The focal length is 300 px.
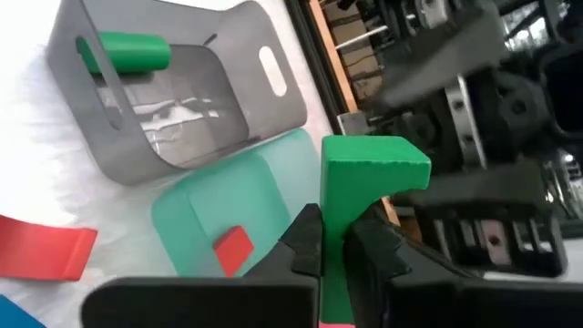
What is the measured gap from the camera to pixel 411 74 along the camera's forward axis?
13.3 centimetres

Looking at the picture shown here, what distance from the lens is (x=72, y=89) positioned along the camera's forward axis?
0.648 feet

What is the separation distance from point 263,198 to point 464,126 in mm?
237

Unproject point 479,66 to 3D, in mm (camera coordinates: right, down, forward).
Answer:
(88, -47, 138)

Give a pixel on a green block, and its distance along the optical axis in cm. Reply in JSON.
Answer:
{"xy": [363, 197], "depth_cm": 8.5}

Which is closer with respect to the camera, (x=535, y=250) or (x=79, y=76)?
(x=535, y=250)

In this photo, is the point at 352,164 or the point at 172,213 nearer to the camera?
the point at 352,164

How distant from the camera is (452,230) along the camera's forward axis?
0.179 metres

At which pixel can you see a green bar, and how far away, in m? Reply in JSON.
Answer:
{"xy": [127, 50], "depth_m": 0.224}

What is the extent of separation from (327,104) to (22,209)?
45.2 centimetres

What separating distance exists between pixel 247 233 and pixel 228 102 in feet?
0.497

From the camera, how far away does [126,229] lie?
0.223 m

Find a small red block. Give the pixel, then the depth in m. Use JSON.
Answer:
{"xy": [235, 248], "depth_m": 0.278}

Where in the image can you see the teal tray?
(197, 214)

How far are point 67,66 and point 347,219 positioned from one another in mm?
210

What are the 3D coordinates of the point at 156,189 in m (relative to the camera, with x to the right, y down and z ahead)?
(-0.117, 0.020, 0.250)

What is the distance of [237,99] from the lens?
13.93 inches

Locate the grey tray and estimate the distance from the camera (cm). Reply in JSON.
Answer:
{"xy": [264, 100], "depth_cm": 33.8}

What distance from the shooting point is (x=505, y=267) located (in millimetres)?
166

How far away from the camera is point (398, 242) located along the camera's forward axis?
73 millimetres

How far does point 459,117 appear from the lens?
161mm

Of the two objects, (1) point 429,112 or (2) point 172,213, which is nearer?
(1) point 429,112
